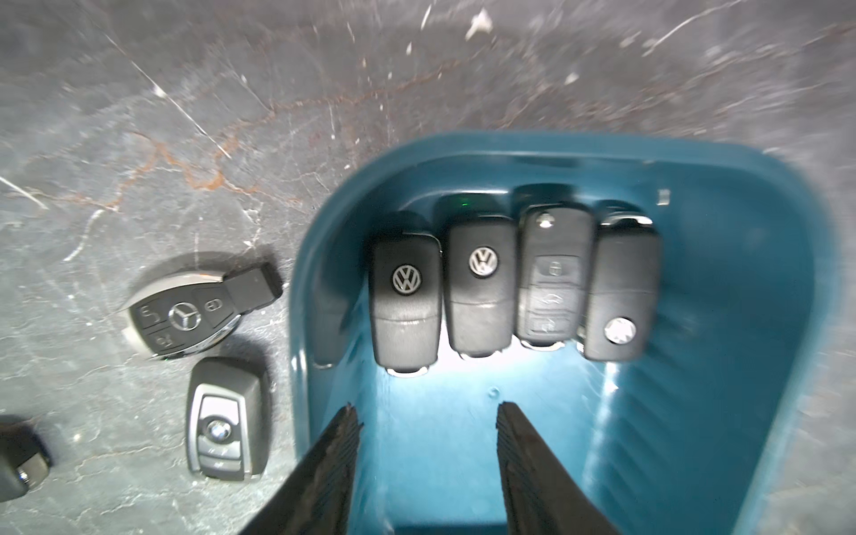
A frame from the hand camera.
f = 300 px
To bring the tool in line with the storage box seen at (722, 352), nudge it right.
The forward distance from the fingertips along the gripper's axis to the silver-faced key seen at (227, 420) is 4 centimetres.
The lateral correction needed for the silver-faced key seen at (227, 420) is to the left.
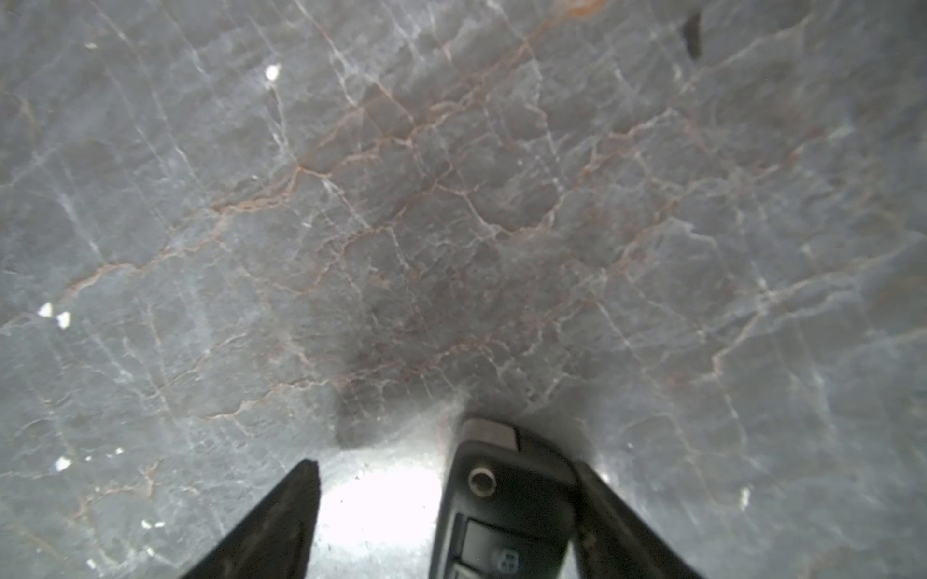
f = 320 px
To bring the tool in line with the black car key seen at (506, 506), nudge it right.
